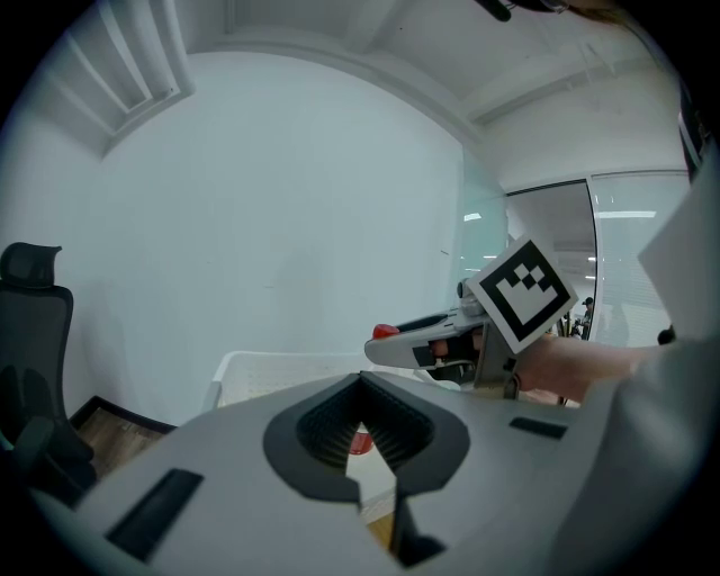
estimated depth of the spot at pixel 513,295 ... 9.4 cm.
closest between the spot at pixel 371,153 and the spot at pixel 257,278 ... The spot at pixel 257,278.
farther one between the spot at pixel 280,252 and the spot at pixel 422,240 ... The spot at pixel 422,240.
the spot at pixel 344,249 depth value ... 83.2 cm.
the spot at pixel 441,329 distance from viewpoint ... 13.6 cm.
